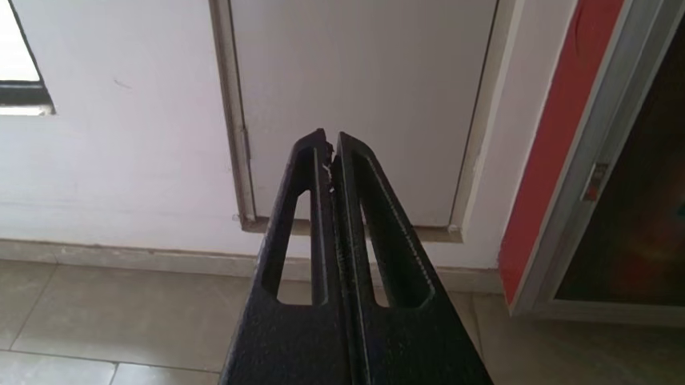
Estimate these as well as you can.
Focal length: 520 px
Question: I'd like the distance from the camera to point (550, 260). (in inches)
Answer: Estimated at 43.8 inches.

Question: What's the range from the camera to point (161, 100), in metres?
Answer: I'd say 1.109 metres.

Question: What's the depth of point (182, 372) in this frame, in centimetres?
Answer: That's 127.6 centimetres.

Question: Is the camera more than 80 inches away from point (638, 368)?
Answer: no

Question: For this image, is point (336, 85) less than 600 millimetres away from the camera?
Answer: no

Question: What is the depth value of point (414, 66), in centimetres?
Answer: Estimated at 107.0 centimetres.

